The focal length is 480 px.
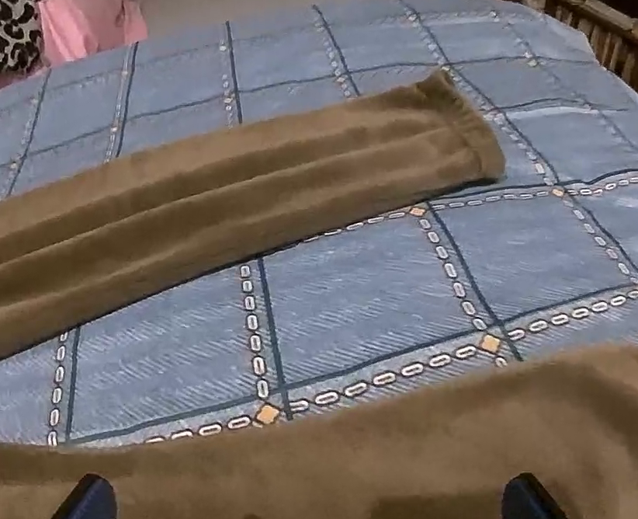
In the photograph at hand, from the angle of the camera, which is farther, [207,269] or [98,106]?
[98,106]

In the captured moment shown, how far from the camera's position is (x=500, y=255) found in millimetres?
318

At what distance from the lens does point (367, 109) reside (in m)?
0.444

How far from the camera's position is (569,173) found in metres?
0.385

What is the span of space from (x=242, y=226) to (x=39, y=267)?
15.6 cm

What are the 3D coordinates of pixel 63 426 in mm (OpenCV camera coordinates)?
(-154, 94, 245)

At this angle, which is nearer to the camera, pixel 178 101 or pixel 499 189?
pixel 499 189

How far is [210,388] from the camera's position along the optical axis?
0.261m

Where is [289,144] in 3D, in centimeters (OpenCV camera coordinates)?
(-2.3, -9.6, 39.3)

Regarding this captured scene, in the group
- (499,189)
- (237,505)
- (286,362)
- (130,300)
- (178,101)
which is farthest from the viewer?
(178,101)

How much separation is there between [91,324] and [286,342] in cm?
13.8

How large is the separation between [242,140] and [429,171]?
0.164 metres

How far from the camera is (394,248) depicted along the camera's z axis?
329 mm

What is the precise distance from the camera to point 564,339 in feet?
0.832

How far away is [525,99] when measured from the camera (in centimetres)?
48.2

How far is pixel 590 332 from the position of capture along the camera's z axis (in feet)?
0.837

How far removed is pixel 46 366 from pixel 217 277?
0.133 m

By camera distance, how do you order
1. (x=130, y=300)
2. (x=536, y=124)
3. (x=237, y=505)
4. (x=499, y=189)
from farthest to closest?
1. (x=536, y=124)
2. (x=499, y=189)
3. (x=130, y=300)
4. (x=237, y=505)

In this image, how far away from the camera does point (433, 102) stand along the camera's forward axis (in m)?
0.438

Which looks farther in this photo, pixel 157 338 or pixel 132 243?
pixel 132 243

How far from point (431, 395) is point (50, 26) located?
1.084 m

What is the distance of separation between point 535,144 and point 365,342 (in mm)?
282

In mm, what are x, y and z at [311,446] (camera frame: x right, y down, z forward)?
(-3, 86, 211)
